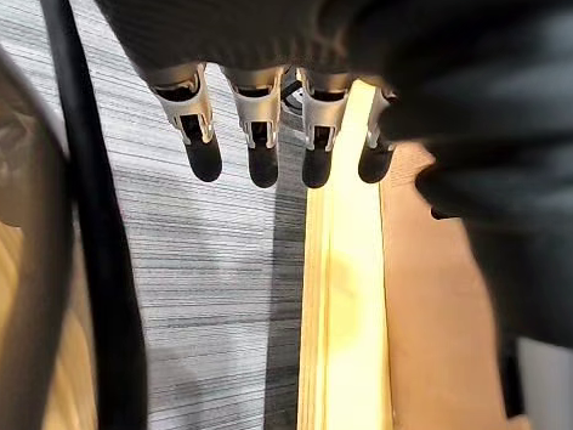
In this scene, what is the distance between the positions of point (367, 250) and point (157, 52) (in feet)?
1.907

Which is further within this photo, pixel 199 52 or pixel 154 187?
pixel 154 187

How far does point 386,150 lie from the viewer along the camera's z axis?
13.0 cm

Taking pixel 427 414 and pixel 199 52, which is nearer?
pixel 199 52

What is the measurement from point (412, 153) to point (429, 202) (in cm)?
57.0

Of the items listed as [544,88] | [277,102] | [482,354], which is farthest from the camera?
[482,354]

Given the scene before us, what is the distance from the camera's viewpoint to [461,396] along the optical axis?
0.527m

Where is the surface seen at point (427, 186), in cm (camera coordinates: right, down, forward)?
(2.6, -0.5, 6.7)

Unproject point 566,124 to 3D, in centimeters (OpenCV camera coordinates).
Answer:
(3.8, -1.2, 5.1)

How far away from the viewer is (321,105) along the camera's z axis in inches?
4.98

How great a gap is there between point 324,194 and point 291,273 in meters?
0.235

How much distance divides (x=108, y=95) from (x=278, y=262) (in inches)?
16.46

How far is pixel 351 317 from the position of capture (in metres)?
0.596

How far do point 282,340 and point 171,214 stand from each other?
13.28 inches

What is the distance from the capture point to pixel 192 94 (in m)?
0.116

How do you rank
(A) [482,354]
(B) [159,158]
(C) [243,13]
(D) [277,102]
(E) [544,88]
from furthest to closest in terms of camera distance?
(B) [159,158] > (A) [482,354] > (D) [277,102] > (C) [243,13] > (E) [544,88]

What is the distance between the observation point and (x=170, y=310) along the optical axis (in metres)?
0.611

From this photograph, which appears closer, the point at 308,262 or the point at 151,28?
the point at 151,28

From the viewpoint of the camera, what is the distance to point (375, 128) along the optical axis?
0.119m

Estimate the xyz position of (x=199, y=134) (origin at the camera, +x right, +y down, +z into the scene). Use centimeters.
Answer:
(-3.2, -3.0, 14.1)

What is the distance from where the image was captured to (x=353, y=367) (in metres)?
0.586

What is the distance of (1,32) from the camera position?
1.688 ft
